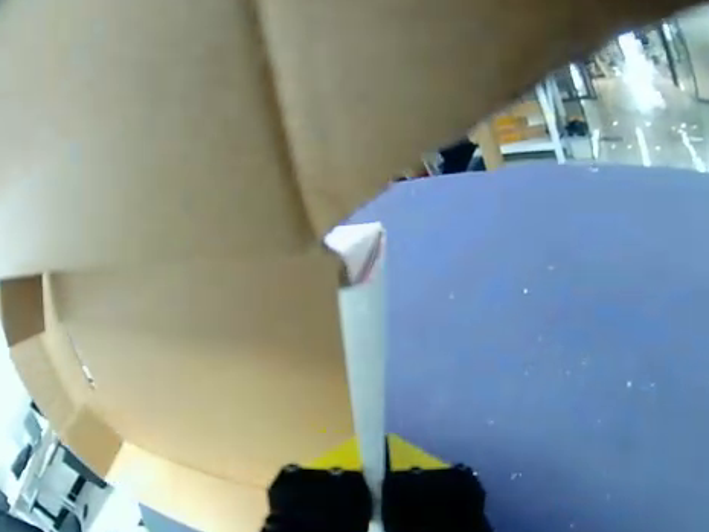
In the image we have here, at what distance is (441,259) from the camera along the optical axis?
13.19 inches

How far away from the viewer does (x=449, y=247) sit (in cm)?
34.7

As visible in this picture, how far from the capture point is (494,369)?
0.630ft

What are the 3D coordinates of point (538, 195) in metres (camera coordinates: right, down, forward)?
(0.225, -0.095, 0.343)

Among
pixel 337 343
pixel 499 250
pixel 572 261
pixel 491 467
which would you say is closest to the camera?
pixel 337 343

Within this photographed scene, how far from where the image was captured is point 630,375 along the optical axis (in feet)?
0.421

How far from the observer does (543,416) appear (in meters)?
0.145

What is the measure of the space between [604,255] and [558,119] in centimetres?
252.3

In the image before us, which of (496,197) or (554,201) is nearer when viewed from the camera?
(554,201)

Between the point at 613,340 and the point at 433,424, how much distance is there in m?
0.135

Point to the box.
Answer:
(168, 150)

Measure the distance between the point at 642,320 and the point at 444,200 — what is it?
1.130ft

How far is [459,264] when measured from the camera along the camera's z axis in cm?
31.1

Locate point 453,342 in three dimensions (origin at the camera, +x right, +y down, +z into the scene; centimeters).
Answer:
(7.6, 5.8, 23.2)

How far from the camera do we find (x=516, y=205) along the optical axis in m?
0.350

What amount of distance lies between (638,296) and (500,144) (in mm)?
2555

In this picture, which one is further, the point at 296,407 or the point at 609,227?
the point at 609,227

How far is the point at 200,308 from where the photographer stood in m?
0.106
